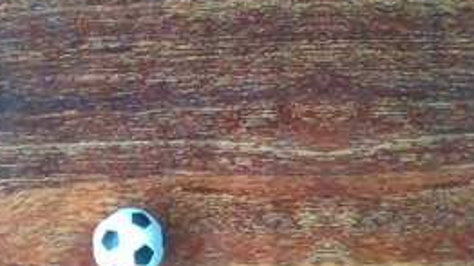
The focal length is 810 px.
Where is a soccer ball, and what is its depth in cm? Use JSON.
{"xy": [129, 236], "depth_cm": 38.8}
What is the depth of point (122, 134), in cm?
42.2
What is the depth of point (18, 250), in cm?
42.0
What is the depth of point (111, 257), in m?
0.388
